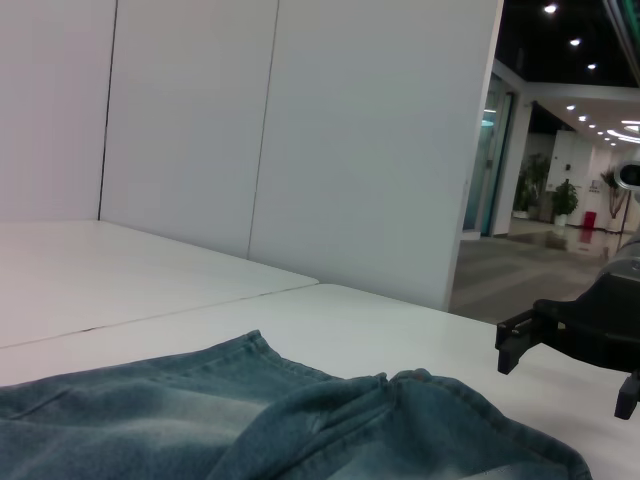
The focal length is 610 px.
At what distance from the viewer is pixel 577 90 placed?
5.78 meters

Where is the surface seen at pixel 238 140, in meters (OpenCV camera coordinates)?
(-0.140, -0.193, 1.143)

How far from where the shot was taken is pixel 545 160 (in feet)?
19.29

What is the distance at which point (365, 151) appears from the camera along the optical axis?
1012mm

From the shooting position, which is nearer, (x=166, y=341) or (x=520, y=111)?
(x=166, y=341)

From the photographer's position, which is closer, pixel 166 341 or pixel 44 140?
pixel 166 341

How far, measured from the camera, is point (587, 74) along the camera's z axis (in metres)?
5.73

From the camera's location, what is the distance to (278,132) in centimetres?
109.8

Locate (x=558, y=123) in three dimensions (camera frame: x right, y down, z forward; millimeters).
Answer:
(2319, -1132, 5817)

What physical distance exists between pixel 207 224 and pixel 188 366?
69.5 cm

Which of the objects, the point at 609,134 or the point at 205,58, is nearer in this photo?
the point at 205,58

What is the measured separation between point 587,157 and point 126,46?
5353 millimetres

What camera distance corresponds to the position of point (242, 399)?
0.47 m

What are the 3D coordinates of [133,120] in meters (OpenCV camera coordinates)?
(-0.372, -0.254, 1.269)

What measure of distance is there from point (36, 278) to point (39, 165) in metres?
0.45

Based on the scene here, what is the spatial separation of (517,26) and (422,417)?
577.7 centimetres

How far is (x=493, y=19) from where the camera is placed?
2.940ft

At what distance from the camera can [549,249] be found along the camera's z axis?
5.94 m

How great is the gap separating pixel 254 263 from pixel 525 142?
5.40m

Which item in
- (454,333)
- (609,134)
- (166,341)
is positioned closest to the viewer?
(166,341)

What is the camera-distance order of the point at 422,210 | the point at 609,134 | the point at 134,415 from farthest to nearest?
the point at 609,134 > the point at 422,210 > the point at 134,415

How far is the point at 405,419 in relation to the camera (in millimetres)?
449

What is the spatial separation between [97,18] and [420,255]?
2.610ft
